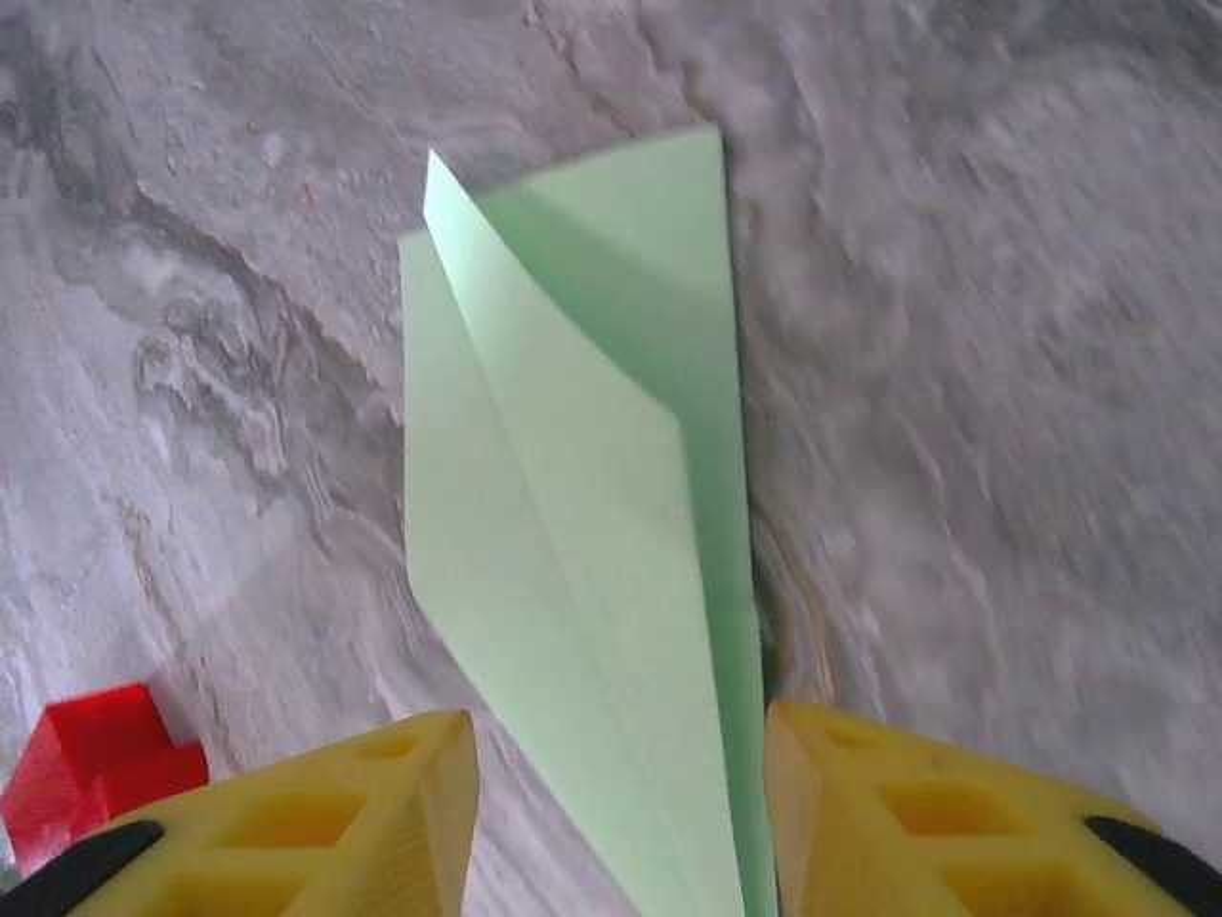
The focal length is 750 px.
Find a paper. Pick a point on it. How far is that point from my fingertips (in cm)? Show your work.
Where the fingertips would meet: pixel (621, 741), depth ≈ 9.3 cm
Paper: pixel (575, 501), depth ≈ 17.1 cm
Ahead = object depth − fingertip depth = 17.1 − 9.3 = 7.8 cm
Right of the fingertips ≈ -1.0 cm
Down from the fingertips ≈ -2.6 cm
Total distance = √(ahead² + right² + down²) = √(7.8² + (-1.0)² + (-2.6)²) = 8.3 cm
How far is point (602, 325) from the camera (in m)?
0.169
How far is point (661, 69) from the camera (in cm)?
16.0
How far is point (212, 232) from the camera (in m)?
0.254
